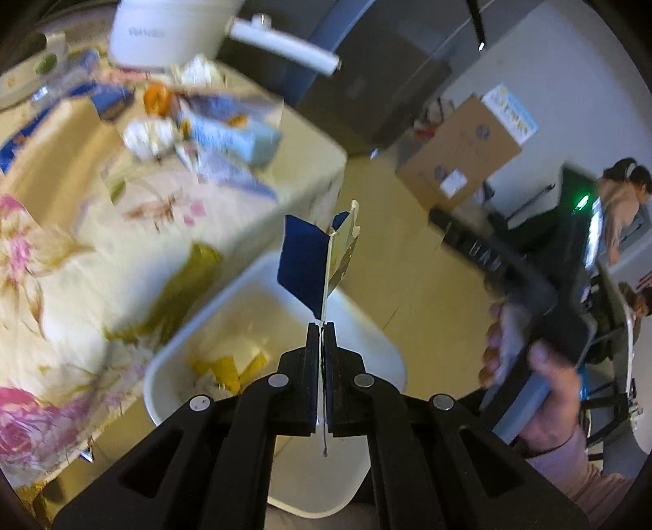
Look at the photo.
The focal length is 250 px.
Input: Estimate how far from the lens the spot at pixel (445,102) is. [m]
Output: 1.741 m
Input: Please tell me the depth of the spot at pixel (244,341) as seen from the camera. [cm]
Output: 36.0 cm
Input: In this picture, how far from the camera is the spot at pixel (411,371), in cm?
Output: 63.6 cm
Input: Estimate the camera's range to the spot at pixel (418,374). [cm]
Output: 64.5 cm
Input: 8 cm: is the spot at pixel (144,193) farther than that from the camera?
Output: yes
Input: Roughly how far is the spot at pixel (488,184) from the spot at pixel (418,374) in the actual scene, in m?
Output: 2.168 m
